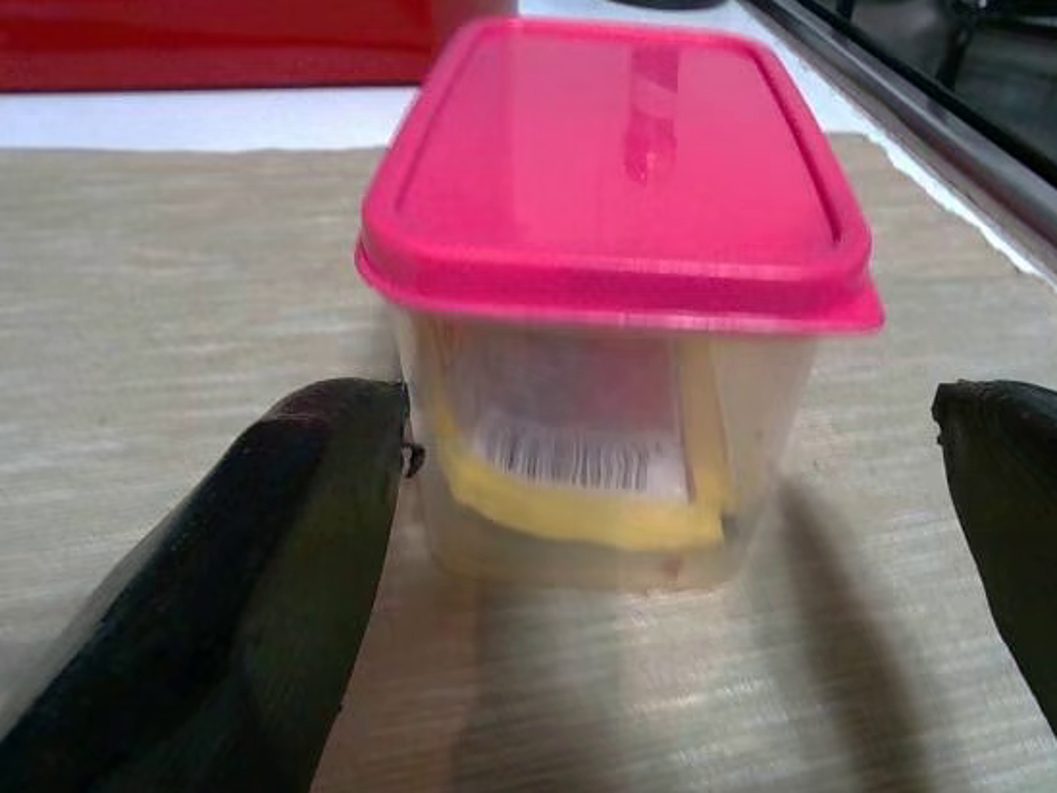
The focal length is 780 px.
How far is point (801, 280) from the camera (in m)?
0.09
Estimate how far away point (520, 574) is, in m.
0.12
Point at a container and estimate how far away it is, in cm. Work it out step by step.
Pixel: (617, 297)
Edges: (380, 296), (882, 315)
Size in the image = sqrt((882 - 380)^2 + (315 - 296)^2) = 502 px
Physical size ≈ 5.7 cm
Distance from the camera = focal length * physical size / size in the image = 780 * 5.7 / 502 = 8.9 cm
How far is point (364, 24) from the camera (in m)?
0.28
